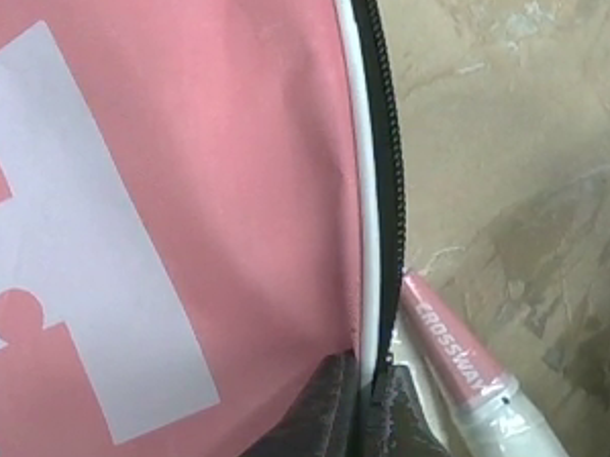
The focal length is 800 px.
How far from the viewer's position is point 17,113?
7.01 inches

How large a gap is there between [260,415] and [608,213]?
202mm

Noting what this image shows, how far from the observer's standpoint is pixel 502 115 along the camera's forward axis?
0.291 metres

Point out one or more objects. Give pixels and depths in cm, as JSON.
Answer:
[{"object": "pink cover", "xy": [54, 162], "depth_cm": 17.3}]

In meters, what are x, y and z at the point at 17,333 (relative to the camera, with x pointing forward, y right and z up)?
(0.174, -0.059, -0.022)

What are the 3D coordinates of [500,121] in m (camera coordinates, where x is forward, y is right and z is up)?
(0.291, 0.073, 0.040)

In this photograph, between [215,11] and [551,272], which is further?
[551,272]

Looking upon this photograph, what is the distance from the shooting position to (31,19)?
0.586 feet

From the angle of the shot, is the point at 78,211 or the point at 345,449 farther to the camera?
the point at 78,211

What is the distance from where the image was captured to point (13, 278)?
17.6cm

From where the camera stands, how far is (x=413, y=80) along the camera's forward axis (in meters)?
0.283

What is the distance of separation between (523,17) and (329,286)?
0.639ft

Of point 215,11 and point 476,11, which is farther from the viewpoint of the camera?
point 476,11

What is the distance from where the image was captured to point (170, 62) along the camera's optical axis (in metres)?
0.167

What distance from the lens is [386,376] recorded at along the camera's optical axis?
130 mm

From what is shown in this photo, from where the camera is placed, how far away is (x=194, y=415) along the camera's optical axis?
0.501ft

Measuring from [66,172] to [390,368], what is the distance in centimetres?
8.1

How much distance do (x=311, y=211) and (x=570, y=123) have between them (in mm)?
185
